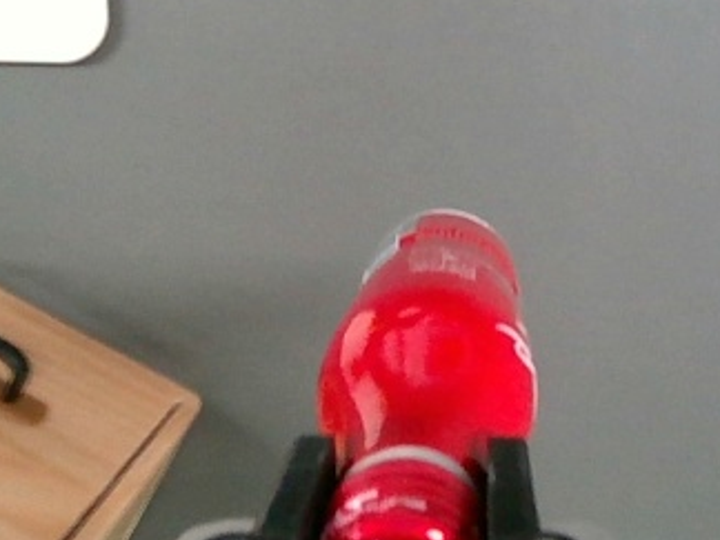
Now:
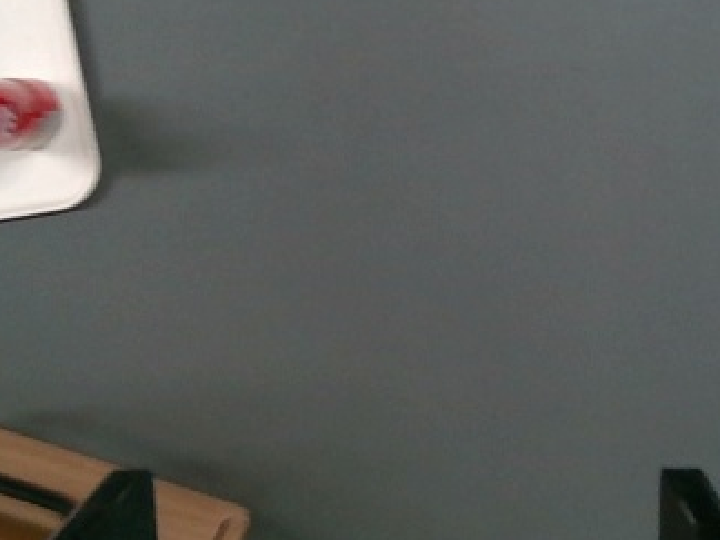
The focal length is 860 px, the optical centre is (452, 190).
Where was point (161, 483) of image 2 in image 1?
[118, 355]
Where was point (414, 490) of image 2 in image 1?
hidden
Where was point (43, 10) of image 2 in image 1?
out of view
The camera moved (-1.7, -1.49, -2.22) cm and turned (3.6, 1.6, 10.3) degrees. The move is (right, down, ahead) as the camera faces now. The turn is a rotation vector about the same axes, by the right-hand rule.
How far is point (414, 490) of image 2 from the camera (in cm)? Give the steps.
Same point in image 1: hidden, so can't triangulate
Depth ≈ 67.4 cm
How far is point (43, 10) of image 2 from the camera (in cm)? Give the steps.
Same point in image 1: out of view, so can't triangulate
Depth ≈ 62.6 cm
